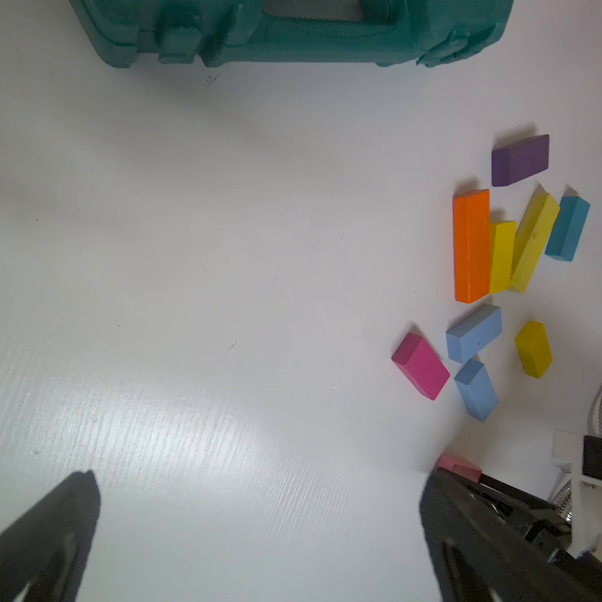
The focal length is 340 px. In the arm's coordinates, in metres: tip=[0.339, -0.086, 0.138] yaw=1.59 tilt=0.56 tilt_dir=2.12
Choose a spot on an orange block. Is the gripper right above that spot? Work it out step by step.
Orange block: at (470, 205)
Spot straight below the gripper: (162, 352)
Error right in the picture ≈ 0.249 m
Error up in the picture ≈ 0.085 m
Picture right, in the arm's axes = (cos(yaw), sin(yaw)) = (cos(1.59), sin(1.59)) = (-0.019, 1.000)
Picture up, in the arm's axes = (-sin(yaw), cos(yaw)) = (-1.000, -0.019)
Move = error right × picture right + error up × picture up = 0.249 × (-0.019, 1.000) + 0.085 × (-1.000, -0.019) = (-0.090, 0.247) m
New position = tip + move = (0.339, -0.086) + (-0.090, 0.247) = (0.249, 0.161) m
Length of the move = √((-0.090)² + 0.247²) = 0.263 m
Lined up (within 0.02 m)? 0.263 ≥ 0.02, so no
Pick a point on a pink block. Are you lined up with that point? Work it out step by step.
Pink block: at (417, 360)
Spot straight below the gripper: (162, 352)
Error right in the picture ≈ 0.206 m
Error up in the picture ≈ -0.035 m
Picture right, in the arm's axes = (cos(yaw), sin(yaw)) = (cos(1.59), sin(1.59)) = (-0.019, 1.000)
Picture up, in the arm's axes = (-sin(yaw), cos(yaw)) = (-1.000, -0.019)
Move = error right × picture right + error up × picture up = 0.206 × (-0.019, 1.000) + (-0.035) × (-1.000, -0.019) = (0.031, 0.207) m
New position = tip + move = (0.339, -0.086) + (0.031, 0.207) = (0.370, 0.121) m
Length of the move = √(0.031² + 0.207²) = 0.209 m
Lined up (within 0.02 m)? 0.209 ≥ 0.02, so no
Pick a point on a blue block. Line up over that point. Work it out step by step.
Blue block: at (574, 207)
Spot straight below the gripper: (162, 352)
Error right in the picture ≈ 0.418 m
Error up in the picture ≈ 0.087 m
Picture right, in the arm's axes = (cos(yaw), sin(yaw)) = (cos(1.59), sin(1.59)) = (-0.019, 1.000)
Picture up, in the arm's axes = (-sin(yaw), cos(yaw)) = (-1.000, -0.019)
Move = error right × picture right + error up × picture up = 0.418 × (-0.019, 1.000) + 0.087 × (-1.000, -0.019) = (-0.095, 0.416) m
New position = tip + move = (0.339, -0.086) + (-0.095, 0.416) = (0.244, 0.330) m
Length of the move = √((-0.095)² + 0.416²) = 0.427 m
Lined up before moving (within 0.02 m)? 0.427 ≥ 0.02, so no
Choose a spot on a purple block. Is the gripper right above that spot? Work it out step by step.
Purple block: at (520, 159)
Spot straight below the gripper: (162, 352)
Error right in the picture ≈ 0.307 m
Error up in the picture ≈ 0.123 m
Picture right, in the arm's axes = (cos(yaw), sin(yaw)) = (cos(1.59), sin(1.59)) = (-0.019, 1.000)
Picture up, in the arm's axes = (-sin(yaw), cos(yaw)) = (-1.000, -0.019)
Move = error right × picture right + error up × picture up = 0.307 × (-0.019, 1.000) + 0.123 × (-1.000, -0.019) = (-0.129, 0.305) m
New position = tip + move = (0.339, -0.086) + (-0.129, 0.305) = (0.210, 0.219) m
Length of the move = √((-0.129)² + 0.305²) = 0.331 m
Lined up (within 0.02 m)? 0.331 ≥ 0.02, so no
